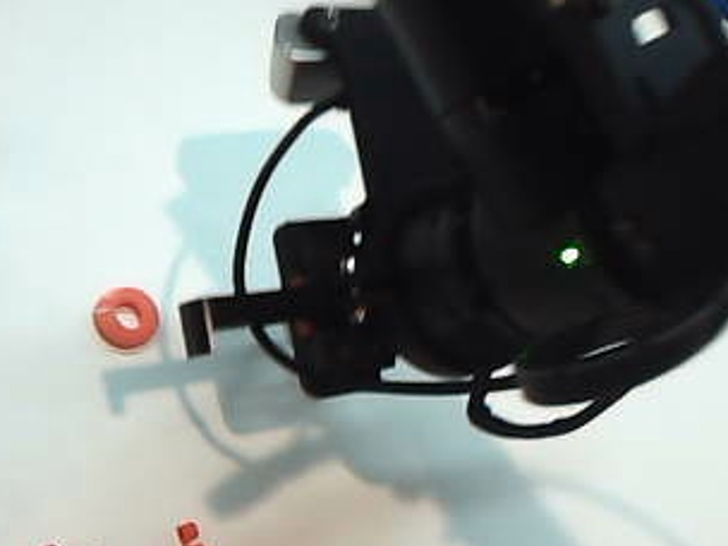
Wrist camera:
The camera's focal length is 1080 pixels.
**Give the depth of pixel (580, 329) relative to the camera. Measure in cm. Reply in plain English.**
The range from the camera to pixel (580, 329) is 26.9 cm.

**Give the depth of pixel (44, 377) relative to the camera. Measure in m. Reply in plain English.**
Looking through the camera, pixel (44, 377) is about 0.424 m away.

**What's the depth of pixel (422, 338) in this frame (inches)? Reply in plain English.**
In camera coordinates, pixel (422, 338) has a depth of 13.0 in.

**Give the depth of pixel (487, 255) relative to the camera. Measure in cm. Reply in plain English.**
Pixel (487, 255) is at a depth of 28.5 cm.

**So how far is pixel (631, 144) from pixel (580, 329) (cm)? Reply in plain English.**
Pixel (631, 144) and pixel (580, 329) are 5.7 cm apart.

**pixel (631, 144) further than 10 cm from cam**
yes

